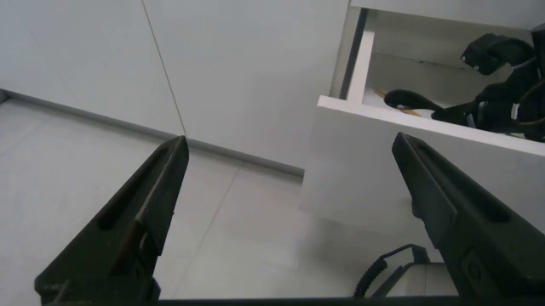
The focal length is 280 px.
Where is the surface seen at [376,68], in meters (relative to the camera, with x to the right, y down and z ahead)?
(0.240, -0.194, 0.634)

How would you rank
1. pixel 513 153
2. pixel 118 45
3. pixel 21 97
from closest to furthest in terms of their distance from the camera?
pixel 513 153
pixel 118 45
pixel 21 97

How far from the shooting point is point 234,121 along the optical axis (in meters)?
0.720

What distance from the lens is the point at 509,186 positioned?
11.12 inches

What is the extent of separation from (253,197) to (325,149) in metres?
0.539

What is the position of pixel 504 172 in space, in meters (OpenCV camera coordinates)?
(0.231, 0.019, 0.274)

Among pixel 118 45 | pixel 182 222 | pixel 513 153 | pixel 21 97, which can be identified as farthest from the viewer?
pixel 21 97

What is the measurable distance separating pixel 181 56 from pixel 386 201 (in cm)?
51.3

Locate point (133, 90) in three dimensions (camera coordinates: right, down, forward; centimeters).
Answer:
(-36.8, -17.0, 75.2)

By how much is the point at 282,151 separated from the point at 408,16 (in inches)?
16.40

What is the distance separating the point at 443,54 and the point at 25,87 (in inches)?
47.77

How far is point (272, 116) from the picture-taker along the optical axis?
0.669 meters

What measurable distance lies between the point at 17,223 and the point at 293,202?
77.7 cm

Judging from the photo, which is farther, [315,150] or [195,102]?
[195,102]

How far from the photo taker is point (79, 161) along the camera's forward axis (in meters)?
0.905

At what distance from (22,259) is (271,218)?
652 mm

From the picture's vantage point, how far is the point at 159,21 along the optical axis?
57.1 centimetres

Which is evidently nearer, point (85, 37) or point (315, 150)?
point (315, 150)

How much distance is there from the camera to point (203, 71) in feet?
2.080

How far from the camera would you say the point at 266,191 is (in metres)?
0.847

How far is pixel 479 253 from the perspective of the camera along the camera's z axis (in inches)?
3.10

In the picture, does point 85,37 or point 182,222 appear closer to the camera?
point 85,37

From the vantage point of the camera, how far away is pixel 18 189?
0.846 meters
